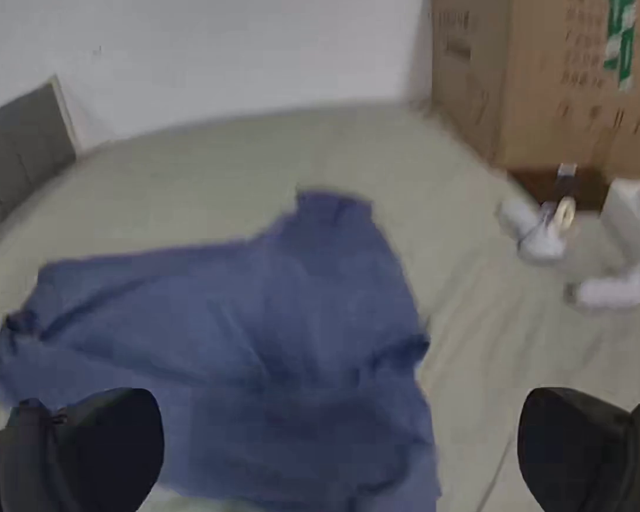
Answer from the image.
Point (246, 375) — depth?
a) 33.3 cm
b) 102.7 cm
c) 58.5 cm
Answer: a
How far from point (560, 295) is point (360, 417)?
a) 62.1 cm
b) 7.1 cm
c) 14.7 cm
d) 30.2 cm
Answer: d
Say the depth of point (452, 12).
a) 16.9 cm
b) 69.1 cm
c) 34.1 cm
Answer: b
